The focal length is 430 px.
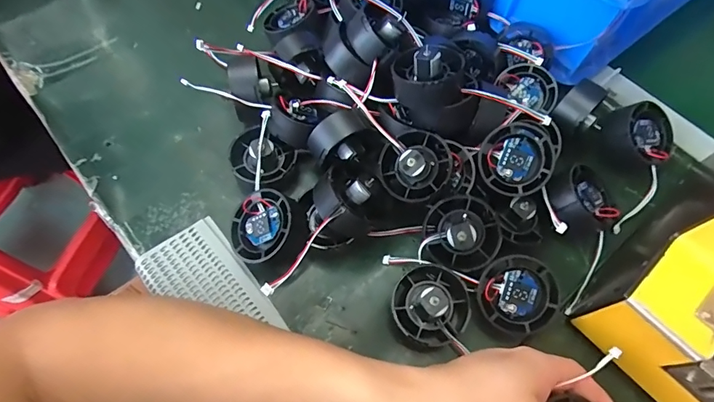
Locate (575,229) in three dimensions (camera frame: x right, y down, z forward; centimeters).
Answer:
(17.2, 2.2, 33.4)

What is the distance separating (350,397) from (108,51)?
39.3 cm

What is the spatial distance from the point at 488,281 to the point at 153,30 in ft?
1.29

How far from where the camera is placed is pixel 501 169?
316mm

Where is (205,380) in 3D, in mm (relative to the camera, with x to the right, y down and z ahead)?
(-80, 95, 231)

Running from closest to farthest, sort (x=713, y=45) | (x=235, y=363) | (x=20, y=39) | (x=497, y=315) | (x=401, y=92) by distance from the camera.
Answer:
(x=235, y=363) < (x=497, y=315) < (x=401, y=92) < (x=20, y=39) < (x=713, y=45)

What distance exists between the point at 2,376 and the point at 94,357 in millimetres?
42

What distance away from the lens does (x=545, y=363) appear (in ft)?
0.78

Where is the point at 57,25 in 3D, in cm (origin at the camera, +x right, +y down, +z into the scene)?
(-30.0, -17.6, 43.2)

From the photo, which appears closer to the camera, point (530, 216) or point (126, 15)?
point (530, 216)

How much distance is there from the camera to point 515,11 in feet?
1.31

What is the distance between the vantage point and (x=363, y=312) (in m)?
0.31

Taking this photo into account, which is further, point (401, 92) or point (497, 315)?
point (401, 92)

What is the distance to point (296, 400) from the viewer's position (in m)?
0.22

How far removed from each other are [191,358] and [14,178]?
0.68m

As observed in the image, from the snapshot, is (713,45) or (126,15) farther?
(713,45)

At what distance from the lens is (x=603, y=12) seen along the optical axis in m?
0.33

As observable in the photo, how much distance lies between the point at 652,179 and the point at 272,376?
329 millimetres

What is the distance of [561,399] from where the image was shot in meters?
0.26

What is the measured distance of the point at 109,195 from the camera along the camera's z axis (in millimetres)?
344

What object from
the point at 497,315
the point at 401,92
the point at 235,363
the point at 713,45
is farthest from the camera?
the point at 713,45

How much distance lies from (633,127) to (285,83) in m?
0.29

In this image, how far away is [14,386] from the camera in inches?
9.09
